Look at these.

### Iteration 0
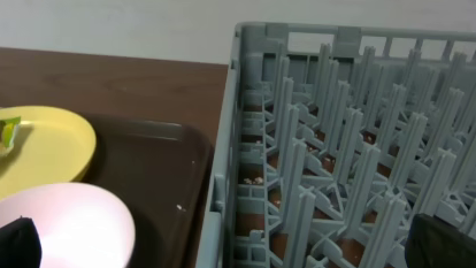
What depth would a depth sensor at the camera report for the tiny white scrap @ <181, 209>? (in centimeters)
approximately 34 cm
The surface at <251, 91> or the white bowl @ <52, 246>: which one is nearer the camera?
the white bowl @ <52, 246>
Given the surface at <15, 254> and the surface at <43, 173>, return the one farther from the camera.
the surface at <43, 173>
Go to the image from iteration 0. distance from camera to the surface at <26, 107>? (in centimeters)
approximately 42 cm
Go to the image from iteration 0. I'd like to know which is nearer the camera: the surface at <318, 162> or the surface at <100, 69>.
the surface at <318, 162>

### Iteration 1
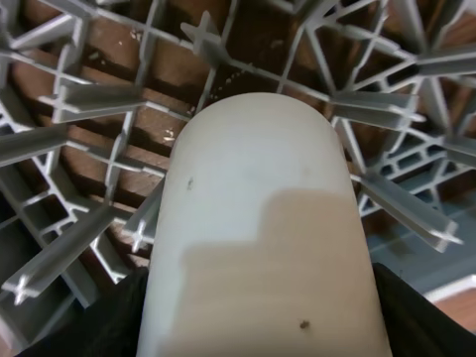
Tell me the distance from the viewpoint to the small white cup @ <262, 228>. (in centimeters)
approximately 7 cm
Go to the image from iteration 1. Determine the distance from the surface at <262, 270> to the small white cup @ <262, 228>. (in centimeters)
approximately 1 cm
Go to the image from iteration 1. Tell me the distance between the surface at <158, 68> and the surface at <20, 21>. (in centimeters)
approximately 8 cm
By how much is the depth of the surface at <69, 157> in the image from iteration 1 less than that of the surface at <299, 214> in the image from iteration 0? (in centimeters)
3 cm
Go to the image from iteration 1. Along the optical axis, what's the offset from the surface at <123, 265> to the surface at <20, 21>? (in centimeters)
approximately -4 cm
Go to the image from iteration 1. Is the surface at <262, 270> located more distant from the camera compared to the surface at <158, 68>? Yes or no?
no
